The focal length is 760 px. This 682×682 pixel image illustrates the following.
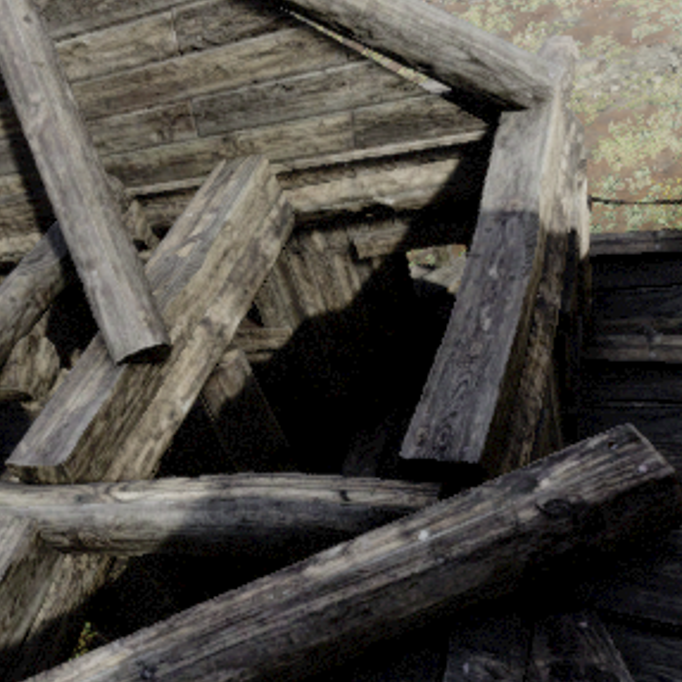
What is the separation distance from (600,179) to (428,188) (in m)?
8.98

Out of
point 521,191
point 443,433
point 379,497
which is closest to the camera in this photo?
point 379,497

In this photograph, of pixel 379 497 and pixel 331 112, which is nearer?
pixel 379 497

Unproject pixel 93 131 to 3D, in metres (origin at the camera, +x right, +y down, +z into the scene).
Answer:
(-2.50, -2.01, 7.88)

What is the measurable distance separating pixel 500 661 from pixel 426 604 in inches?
14.5

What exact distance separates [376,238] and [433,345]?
1581 mm

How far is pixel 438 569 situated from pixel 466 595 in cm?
16

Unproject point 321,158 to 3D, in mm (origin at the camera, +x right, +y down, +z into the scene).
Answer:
(-241, -1570, 7482)

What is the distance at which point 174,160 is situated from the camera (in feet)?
25.7

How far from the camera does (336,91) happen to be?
7.12 metres

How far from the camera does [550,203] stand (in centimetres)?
626

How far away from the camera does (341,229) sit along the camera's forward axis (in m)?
8.07

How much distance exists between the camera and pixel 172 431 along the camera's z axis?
5527 mm

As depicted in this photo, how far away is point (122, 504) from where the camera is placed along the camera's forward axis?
3.94m

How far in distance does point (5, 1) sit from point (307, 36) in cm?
240

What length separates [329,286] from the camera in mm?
8596

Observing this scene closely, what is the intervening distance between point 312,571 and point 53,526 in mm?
1963

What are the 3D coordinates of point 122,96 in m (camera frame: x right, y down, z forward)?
(-2.12, -2.23, 7.59)

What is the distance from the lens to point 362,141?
7.31 m

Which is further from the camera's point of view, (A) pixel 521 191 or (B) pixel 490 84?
(B) pixel 490 84

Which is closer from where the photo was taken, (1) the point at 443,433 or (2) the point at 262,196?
(1) the point at 443,433

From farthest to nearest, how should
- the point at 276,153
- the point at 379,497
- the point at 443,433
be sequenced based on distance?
the point at 276,153 → the point at 443,433 → the point at 379,497

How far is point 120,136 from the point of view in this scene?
784 centimetres
